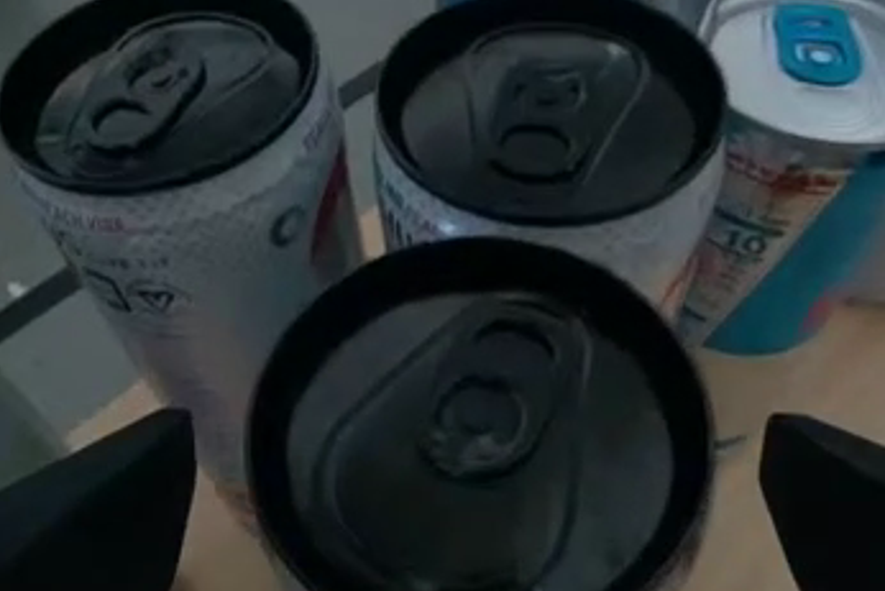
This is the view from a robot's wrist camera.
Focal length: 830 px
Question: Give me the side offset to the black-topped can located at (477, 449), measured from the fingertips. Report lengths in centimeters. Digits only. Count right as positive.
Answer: -0.4

